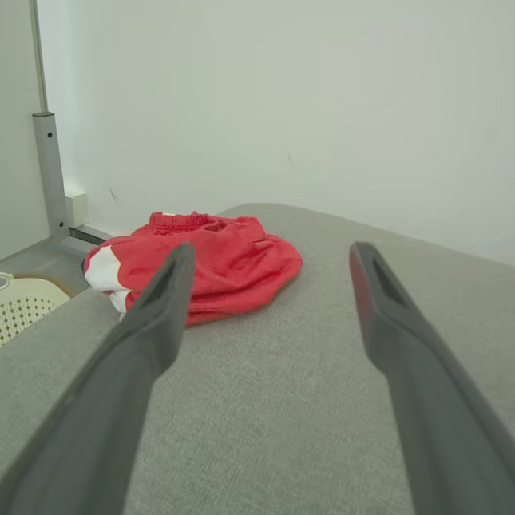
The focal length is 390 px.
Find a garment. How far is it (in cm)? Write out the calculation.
Location: (247, 260)
Edge pixels: (84, 268), (299, 268)
Size in the image = 299 - 84 = 215 px
True size ≈ 19.7 cm
Distance from the camera = focal length × true size / size in the image = 390 × 19.7 / 215 = 35.7 cm
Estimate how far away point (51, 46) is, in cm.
84.5
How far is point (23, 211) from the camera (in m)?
0.906
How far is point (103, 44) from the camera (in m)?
0.833
